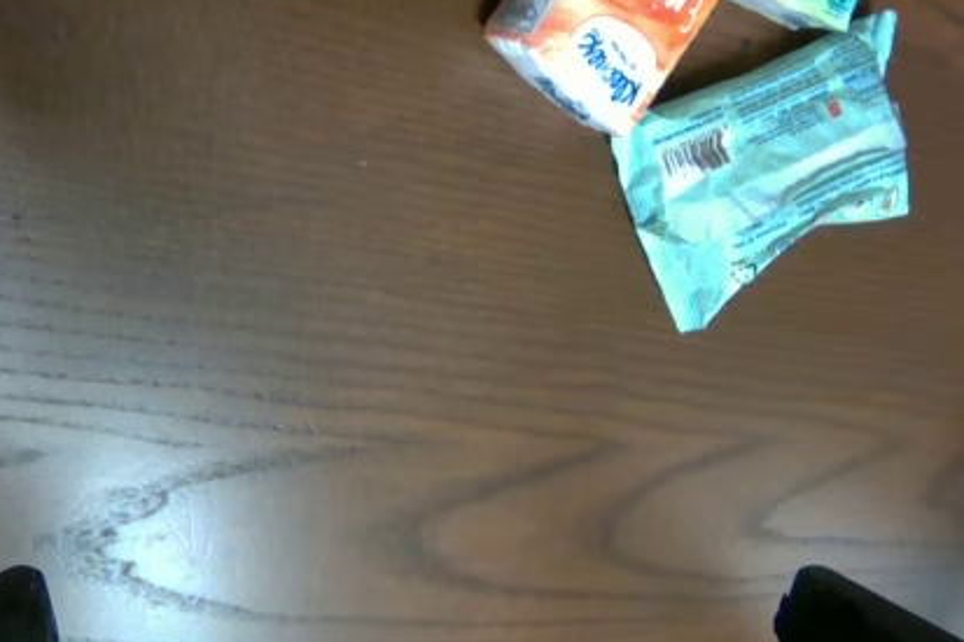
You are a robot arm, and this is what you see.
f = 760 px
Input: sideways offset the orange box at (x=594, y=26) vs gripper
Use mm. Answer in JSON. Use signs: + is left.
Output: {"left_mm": -54}
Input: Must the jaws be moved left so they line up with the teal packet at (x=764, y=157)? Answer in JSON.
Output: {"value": false}
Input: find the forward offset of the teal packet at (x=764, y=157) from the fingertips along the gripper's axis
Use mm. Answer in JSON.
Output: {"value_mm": 192}
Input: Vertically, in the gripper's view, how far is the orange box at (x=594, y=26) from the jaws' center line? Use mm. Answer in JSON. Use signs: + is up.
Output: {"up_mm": 58}
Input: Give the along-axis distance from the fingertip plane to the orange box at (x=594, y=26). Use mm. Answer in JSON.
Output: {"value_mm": 166}
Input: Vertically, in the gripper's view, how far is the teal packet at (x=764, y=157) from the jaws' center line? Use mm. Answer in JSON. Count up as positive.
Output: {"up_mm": 15}
